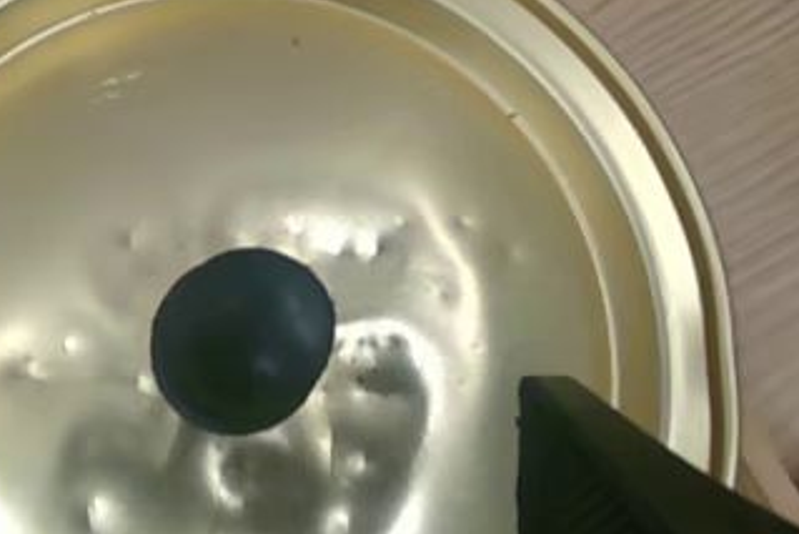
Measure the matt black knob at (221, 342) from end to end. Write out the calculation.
Real span ≈ 2.7 cm
Opposite edges: (151, 342), (334, 342)
Span in the image = 334 − 151 = 183 px
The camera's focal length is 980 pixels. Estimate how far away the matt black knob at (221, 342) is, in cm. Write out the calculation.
Distance from the camera = focal length × real span / span in the image = 980 × 2.7 / 183 = 14.5 cm
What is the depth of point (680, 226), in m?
0.177
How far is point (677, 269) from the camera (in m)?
0.175
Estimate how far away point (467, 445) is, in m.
0.162
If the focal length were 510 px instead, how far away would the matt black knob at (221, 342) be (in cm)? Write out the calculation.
Distance from the camera = focal length × real span / span in the image = 510 × 2.7 / 183 = 7.5 cm
